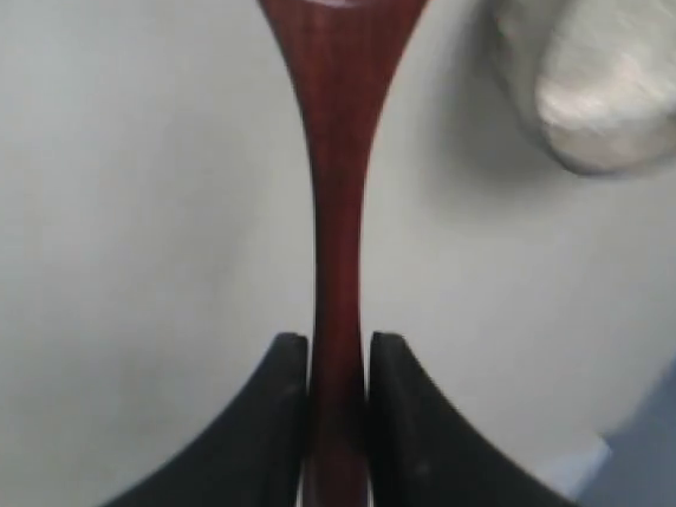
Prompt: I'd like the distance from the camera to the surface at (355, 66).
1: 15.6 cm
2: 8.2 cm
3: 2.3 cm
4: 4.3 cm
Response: 2

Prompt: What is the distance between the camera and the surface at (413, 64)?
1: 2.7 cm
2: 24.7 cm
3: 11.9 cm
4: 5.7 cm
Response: 2

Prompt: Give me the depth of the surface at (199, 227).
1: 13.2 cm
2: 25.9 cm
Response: 2

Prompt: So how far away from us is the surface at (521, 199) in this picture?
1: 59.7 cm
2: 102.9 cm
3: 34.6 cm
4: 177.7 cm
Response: 3

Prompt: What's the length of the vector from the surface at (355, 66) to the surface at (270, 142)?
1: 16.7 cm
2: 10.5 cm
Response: 1

